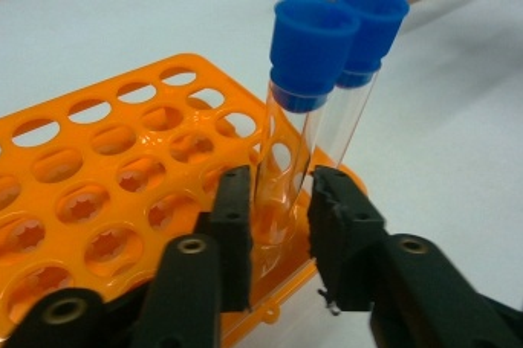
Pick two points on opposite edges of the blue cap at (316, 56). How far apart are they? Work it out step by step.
Physical span ≈ 1.3 cm
Edge pixels: (270, 51), (345, 60)
Apparent span = √((345 - 270)² + (60 - 51)²) = 76 px
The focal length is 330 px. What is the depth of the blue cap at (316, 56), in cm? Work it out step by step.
Depth = focal length × physical span / apparent span = 330 × 1.3 / 76 = 5.6 cm
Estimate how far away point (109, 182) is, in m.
0.120
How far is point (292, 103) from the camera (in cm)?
6.2
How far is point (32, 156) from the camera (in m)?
0.125
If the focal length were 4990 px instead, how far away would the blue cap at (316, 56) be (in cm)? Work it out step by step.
Depth = focal length × physical span / apparent span = 4990 × 1.3 / 76 = 85.4 cm
